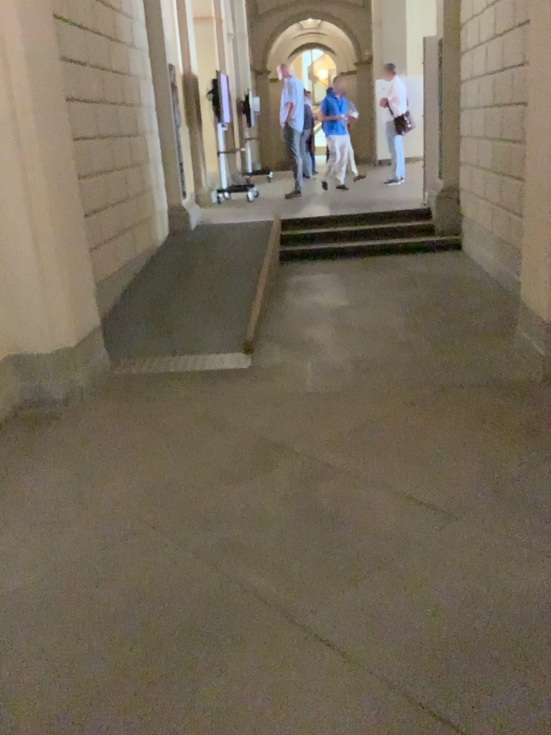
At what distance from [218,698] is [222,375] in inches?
105

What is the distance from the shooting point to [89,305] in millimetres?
4388

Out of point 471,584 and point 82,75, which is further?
point 82,75

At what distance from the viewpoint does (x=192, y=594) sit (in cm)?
238

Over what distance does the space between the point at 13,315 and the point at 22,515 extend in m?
1.38

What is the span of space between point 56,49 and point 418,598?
3.52 meters

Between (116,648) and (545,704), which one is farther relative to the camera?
(116,648)

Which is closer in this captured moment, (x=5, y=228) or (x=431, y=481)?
(x=431, y=481)

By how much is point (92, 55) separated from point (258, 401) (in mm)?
2716

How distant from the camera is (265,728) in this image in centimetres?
184

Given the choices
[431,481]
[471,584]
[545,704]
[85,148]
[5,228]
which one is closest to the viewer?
[545,704]

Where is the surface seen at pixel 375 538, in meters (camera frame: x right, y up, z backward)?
(0.36, -0.62, -2.63)

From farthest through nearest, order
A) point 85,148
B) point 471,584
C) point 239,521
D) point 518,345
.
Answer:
point 85,148, point 518,345, point 239,521, point 471,584

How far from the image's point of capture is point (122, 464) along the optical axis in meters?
3.35

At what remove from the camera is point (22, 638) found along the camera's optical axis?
7.30ft

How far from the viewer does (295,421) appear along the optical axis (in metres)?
3.71

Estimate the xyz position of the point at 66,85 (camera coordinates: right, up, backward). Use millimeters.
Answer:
(-1249, 1681, -4207)

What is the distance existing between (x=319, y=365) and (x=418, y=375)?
2.10 ft

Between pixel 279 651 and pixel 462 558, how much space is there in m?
0.76

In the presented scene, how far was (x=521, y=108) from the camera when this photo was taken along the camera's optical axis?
4440 millimetres

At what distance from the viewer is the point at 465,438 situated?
3386 mm

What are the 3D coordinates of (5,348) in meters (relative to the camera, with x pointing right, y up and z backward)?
(-1.50, 0.11, -3.96)

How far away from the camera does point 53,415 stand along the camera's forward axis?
3986mm
